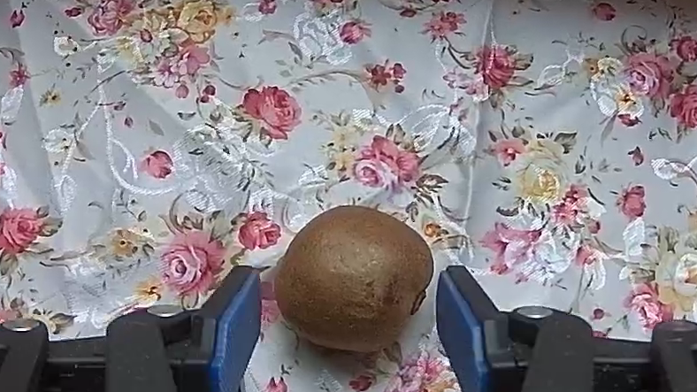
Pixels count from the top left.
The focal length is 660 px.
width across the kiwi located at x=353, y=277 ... 49mm
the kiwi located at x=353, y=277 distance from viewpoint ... 213mm
